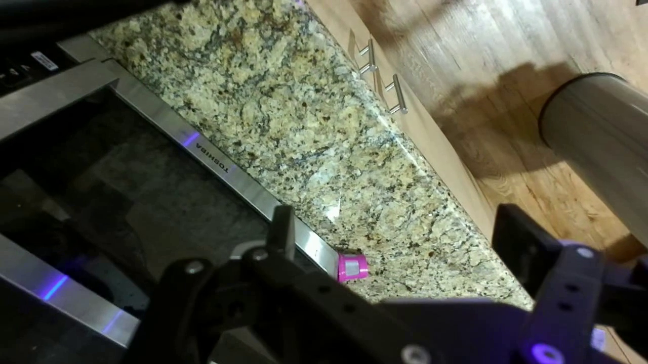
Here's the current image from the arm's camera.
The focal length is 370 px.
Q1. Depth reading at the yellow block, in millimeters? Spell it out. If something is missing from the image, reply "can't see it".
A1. can't see it

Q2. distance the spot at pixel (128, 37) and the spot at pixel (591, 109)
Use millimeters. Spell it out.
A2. One thousand two hundred fifty-two millimetres.

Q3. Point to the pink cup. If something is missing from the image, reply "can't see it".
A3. (353, 267)

